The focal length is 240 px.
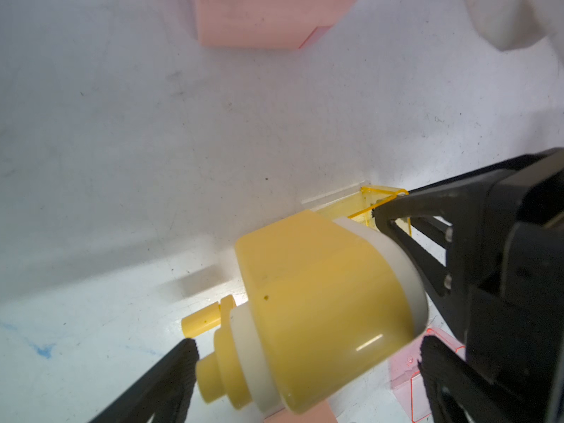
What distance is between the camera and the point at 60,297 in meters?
0.119

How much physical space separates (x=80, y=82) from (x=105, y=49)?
0.66 inches

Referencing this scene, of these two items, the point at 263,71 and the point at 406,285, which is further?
the point at 263,71

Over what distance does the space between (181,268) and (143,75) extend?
91 millimetres

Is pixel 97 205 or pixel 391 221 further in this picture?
pixel 391 221

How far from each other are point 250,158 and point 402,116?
0.113 meters

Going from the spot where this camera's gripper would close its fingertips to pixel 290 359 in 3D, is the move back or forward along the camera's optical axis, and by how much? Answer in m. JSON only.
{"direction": "back", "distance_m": 0.024}

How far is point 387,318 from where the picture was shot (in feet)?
0.248

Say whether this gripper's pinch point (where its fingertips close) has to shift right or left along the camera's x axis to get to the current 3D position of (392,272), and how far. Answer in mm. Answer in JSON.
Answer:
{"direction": "right", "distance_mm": 32}

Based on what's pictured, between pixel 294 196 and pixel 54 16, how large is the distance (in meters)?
0.126

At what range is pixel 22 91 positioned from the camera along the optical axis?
0.101 m

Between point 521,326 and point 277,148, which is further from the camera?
point 277,148

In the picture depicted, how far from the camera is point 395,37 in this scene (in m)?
0.148

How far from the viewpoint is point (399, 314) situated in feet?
0.250

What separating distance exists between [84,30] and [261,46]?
74 mm

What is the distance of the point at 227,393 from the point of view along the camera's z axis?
0.244 ft

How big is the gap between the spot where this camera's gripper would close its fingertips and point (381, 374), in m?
0.173

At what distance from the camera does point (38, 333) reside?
11.9 cm

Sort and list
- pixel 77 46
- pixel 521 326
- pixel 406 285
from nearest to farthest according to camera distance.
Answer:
pixel 521 326 < pixel 406 285 < pixel 77 46

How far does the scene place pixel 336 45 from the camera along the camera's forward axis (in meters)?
0.137

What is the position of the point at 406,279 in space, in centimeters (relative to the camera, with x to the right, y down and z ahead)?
(4.4, 2.2, 8.0)

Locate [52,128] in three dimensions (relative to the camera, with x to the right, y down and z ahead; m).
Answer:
(-0.096, -0.033, 0.106)

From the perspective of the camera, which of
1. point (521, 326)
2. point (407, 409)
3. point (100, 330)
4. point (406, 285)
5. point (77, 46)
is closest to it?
point (521, 326)

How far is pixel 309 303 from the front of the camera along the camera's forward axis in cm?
7.7

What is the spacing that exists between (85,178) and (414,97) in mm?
200

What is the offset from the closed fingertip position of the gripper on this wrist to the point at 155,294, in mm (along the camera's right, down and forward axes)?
(-74, -8, 38)

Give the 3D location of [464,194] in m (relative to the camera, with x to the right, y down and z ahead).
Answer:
(0.067, -0.006, 0.083)
